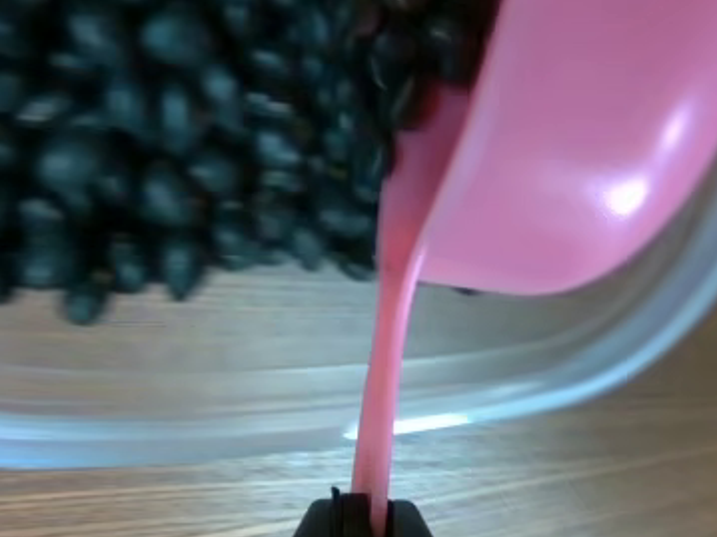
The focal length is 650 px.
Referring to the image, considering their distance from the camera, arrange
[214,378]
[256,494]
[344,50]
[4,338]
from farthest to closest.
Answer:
[256,494], [214,378], [4,338], [344,50]

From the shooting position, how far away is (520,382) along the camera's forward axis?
0.785 feet

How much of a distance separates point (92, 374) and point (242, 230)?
7.5 cm

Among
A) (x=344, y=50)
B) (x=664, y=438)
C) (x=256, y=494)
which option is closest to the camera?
(x=344, y=50)

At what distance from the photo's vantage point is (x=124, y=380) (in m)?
0.168

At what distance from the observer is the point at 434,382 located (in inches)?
8.62

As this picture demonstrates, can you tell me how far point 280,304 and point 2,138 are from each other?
9.7 centimetres

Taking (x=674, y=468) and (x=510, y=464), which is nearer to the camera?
(x=510, y=464)

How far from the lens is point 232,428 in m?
0.190

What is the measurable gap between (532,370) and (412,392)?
2.04 inches

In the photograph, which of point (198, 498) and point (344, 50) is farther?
point (198, 498)

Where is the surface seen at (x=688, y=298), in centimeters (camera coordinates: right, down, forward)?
(13.5, 1.2, 26.2)

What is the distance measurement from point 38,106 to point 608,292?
205 millimetres

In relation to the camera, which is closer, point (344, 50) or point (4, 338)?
point (344, 50)

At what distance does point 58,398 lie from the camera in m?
0.163

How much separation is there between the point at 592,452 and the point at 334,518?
0.233m

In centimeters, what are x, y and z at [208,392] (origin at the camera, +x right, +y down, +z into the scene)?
(-4.2, 3.5, 18.1)

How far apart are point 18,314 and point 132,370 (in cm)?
3.1

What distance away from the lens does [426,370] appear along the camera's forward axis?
0.215m

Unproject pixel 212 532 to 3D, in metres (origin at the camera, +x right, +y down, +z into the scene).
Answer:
(-0.047, 0.085, 0.206)

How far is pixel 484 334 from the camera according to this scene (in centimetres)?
22.0

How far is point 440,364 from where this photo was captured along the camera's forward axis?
217 mm

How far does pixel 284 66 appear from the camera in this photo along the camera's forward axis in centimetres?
11.1
